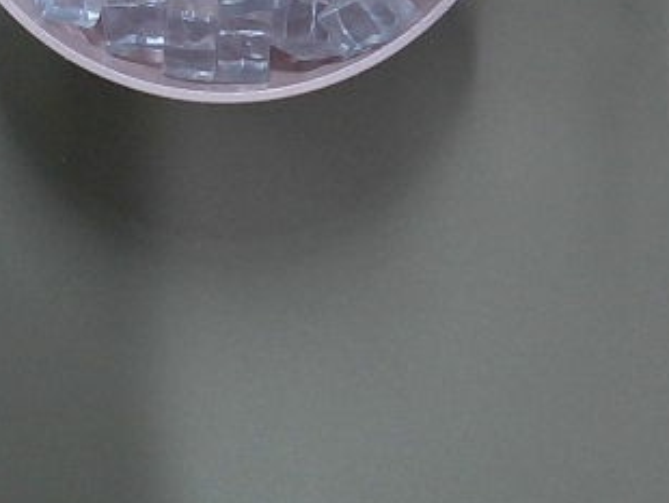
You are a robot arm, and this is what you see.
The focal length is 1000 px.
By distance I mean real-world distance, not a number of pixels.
Prompt: Between the point at x=290, y=268 and the point at x=141, y=31, what's the distance?
Response: It comes to 4.6 in.

Prompt: Between the point at x=225, y=137 and the point at x=229, y=216, what's the distance?
Response: It comes to 1.3 in.

Prompt: Between the point at x=303, y=441 and the point at x=562, y=184, what's the distance?
Response: It comes to 5.9 in.

Prompt: what depth is the point at x=562, y=184 at
Response: The depth is 16.6 in.

Prompt: Looking at this photo, what's the depth of the point at x=225, y=137?
Response: I'd say 16.1 in.

Prompt: From the camera, how far is the point at x=303, y=441?
Response: It's about 16.2 in away.

